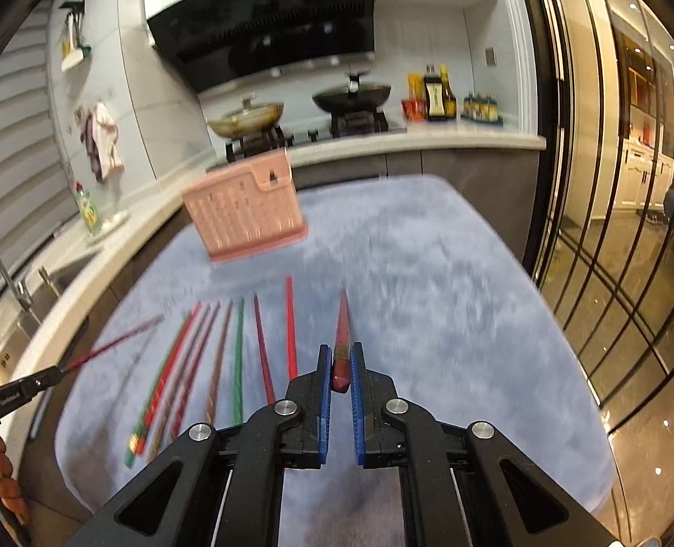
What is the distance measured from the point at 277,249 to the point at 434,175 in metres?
0.672

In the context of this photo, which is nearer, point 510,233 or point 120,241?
point 120,241

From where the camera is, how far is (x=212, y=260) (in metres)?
0.468

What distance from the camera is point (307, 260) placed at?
0.407 m

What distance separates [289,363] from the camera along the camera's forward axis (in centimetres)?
26.3

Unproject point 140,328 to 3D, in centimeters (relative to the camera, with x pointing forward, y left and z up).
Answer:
(35.9, 31.8, -8.4)

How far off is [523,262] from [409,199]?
0.964m

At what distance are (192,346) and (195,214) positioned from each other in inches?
8.80

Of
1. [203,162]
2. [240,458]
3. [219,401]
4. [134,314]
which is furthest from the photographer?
[203,162]

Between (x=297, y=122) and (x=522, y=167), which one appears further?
(x=297, y=122)

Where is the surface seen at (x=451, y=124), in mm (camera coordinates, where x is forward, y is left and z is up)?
(980, -477, 639)

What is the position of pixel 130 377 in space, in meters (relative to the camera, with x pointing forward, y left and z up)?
(0.277, 0.280, -0.136)

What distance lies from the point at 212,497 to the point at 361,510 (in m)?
0.155

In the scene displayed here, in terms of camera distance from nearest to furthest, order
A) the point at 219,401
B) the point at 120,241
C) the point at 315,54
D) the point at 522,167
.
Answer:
1. the point at 219,401
2. the point at 120,241
3. the point at 522,167
4. the point at 315,54

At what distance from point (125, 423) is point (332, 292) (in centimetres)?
31.1

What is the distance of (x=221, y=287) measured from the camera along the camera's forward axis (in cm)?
40.0

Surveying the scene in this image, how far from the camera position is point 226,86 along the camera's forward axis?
41.83 inches

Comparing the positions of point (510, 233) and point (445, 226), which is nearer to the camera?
point (445, 226)

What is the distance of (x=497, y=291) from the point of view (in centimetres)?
27.9

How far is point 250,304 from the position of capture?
350 millimetres

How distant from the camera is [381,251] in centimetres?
38.5

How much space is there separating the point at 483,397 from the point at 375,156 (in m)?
0.803

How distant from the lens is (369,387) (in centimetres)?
8.2
